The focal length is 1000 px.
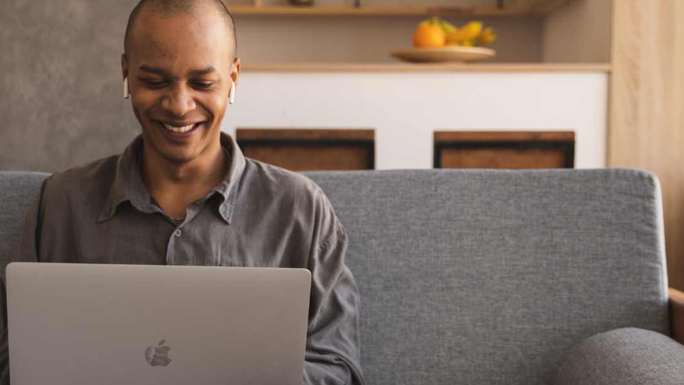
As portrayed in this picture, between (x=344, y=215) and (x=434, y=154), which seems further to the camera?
(x=434, y=154)

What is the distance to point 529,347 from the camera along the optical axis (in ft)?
5.51

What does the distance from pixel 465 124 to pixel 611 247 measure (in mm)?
1846

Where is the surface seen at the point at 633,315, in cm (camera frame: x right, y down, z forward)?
(49, 21, 171)

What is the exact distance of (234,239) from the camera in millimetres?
1526

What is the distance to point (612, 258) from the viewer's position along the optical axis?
1722 mm

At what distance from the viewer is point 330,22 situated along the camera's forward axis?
5.26m

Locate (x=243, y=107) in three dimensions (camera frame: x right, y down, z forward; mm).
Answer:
(-348, -301, 3533)

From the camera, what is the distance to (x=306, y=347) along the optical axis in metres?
1.46

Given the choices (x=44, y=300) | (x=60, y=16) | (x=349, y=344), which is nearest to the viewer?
(x=44, y=300)

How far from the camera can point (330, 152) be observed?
3.55 meters

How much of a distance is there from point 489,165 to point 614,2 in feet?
2.62

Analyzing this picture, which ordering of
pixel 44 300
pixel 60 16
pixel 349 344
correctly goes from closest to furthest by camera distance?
1. pixel 44 300
2. pixel 349 344
3. pixel 60 16

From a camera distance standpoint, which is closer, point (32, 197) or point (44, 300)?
point (44, 300)

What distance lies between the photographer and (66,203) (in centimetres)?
154

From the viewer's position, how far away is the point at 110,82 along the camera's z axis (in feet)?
11.0

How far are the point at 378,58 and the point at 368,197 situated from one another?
361cm

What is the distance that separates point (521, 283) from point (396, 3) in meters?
3.69

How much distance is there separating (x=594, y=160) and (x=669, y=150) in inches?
12.3

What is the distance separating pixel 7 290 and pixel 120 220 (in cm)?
35

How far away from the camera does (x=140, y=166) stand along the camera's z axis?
159cm

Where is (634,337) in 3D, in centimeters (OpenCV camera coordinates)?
(45, 22, 156)

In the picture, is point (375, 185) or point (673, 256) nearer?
point (375, 185)
